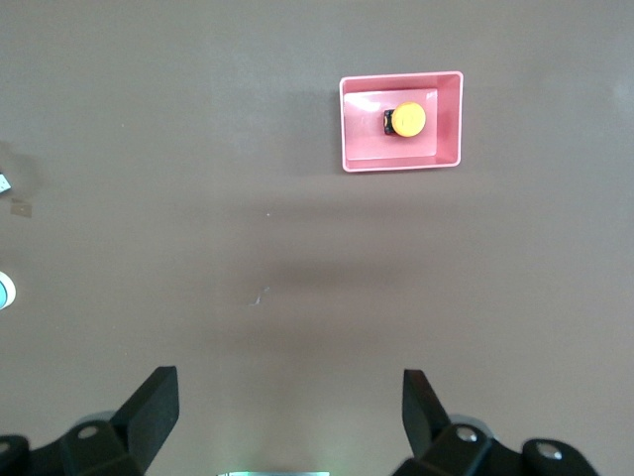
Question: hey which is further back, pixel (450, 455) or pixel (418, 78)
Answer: Pixel (418, 78).

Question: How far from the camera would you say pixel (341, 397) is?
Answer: 24.6 inches.

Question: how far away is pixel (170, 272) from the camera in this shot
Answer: 22.3 inches.

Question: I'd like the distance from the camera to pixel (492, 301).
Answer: 23.2 inches.

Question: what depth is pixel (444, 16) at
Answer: 19.3 inches.

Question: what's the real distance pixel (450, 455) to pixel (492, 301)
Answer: 21.6 inches.

